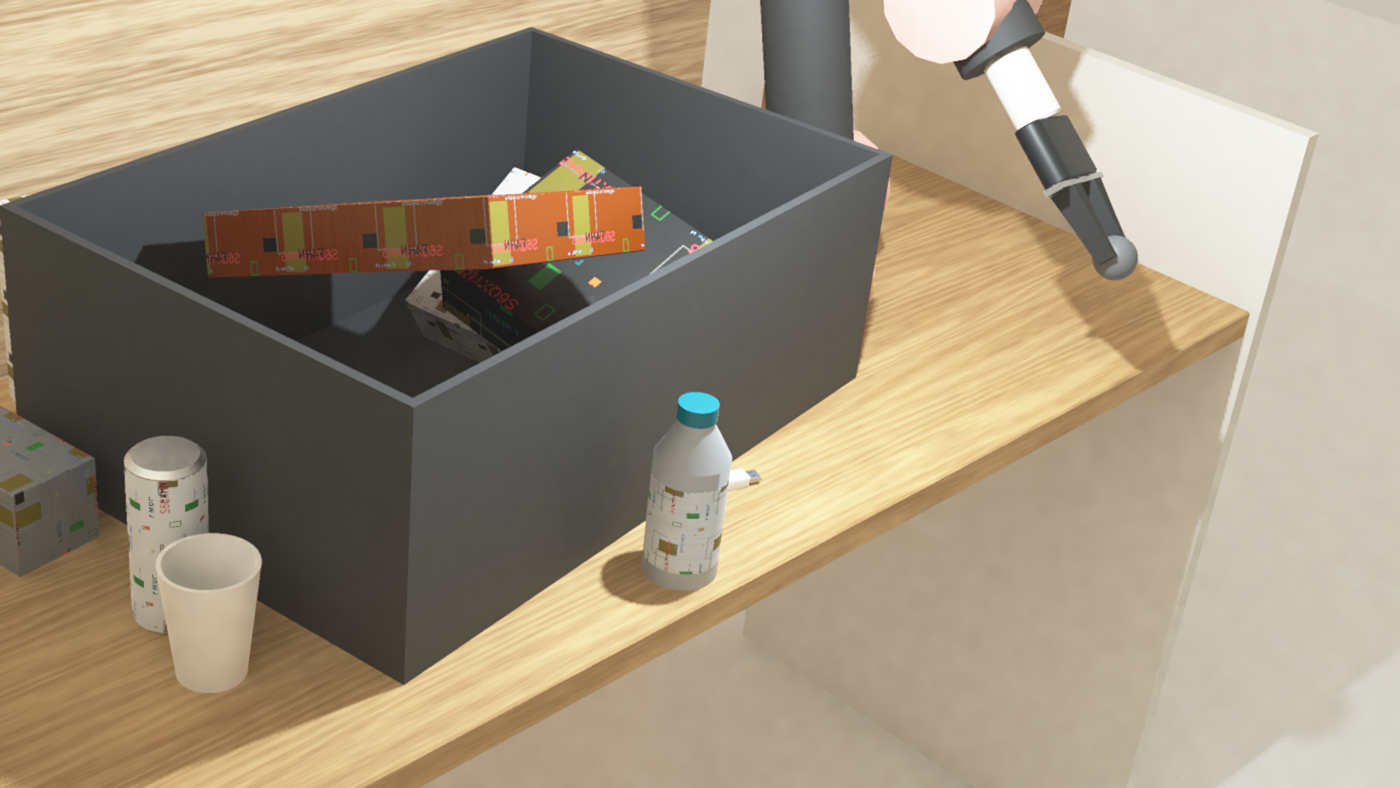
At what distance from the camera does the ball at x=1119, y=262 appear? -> ~168 centimeters
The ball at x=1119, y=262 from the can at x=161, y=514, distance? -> ~85 centimeters
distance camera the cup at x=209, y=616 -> ~124 centimeters
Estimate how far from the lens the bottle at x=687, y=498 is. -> ~140 centimeters
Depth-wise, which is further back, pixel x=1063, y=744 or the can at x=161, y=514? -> Pixel x=1063, y=744
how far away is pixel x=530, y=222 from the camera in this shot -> ~138 centimeters
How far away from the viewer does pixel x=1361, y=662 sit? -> ~277 centimeters
